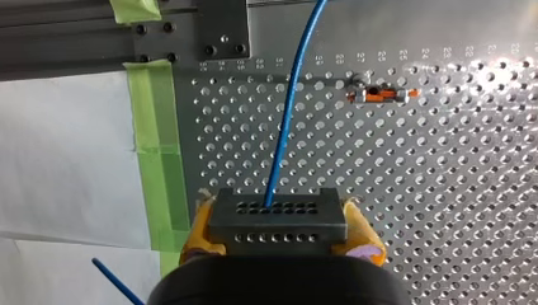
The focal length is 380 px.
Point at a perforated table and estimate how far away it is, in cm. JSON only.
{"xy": [444, 191], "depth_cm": 39.4}
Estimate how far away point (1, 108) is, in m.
0.439
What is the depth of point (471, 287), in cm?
41.7
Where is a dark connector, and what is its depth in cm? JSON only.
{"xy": [277, 215], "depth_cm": 11.8}
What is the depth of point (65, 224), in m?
0.469
